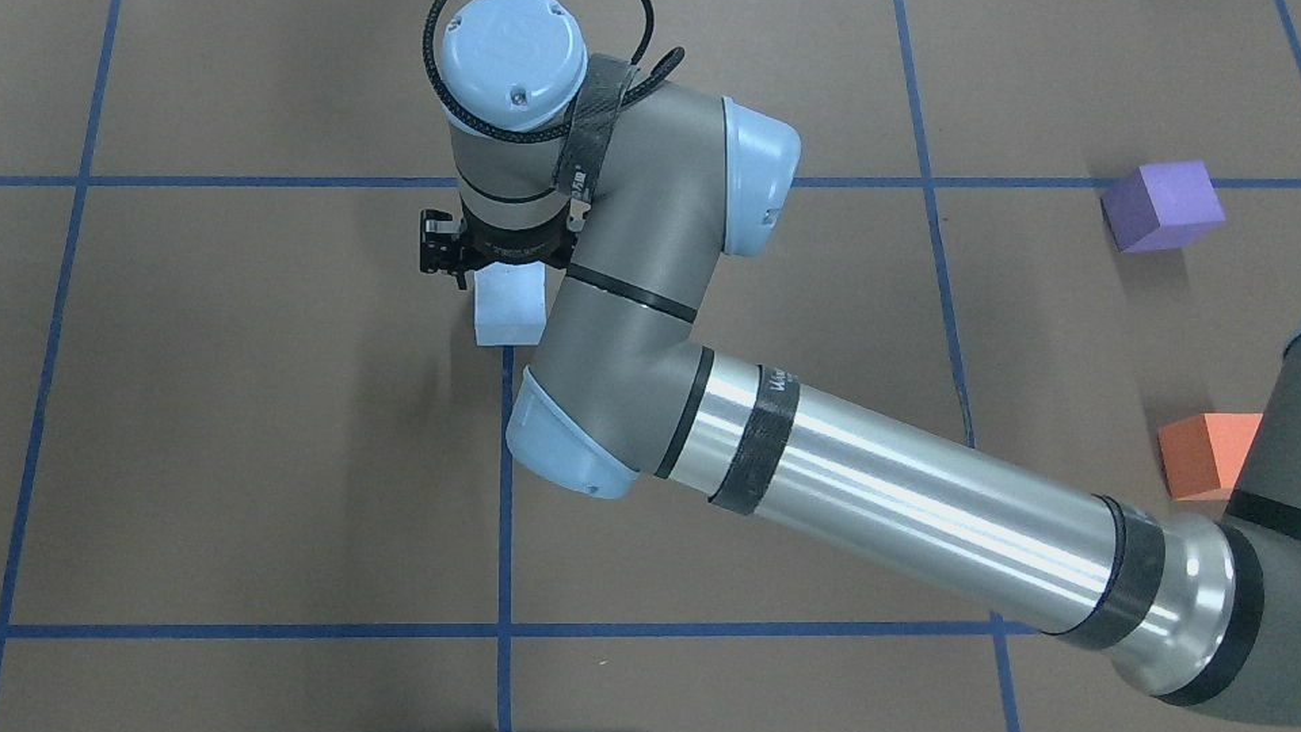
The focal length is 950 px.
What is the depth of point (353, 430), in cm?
81.5
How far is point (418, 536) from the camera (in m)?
0.78
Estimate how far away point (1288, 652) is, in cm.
44.1
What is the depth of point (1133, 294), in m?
0.86
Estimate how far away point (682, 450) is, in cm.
48.5
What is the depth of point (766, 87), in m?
0.94
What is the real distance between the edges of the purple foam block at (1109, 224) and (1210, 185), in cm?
8.3
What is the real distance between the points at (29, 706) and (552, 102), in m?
0.63
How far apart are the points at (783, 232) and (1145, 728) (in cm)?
48.7
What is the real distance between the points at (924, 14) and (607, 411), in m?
0.70
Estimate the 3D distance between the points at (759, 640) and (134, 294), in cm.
61.5
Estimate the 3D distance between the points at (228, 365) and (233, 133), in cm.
23.3
